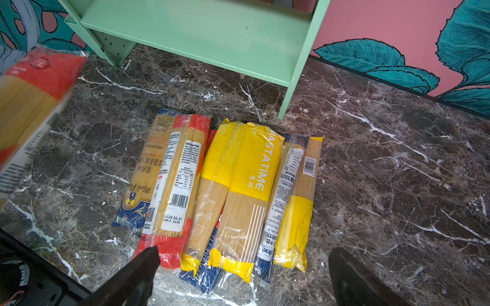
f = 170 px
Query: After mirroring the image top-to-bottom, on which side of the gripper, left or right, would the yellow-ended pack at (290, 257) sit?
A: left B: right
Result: B
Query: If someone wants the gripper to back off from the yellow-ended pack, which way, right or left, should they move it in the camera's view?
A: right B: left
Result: B
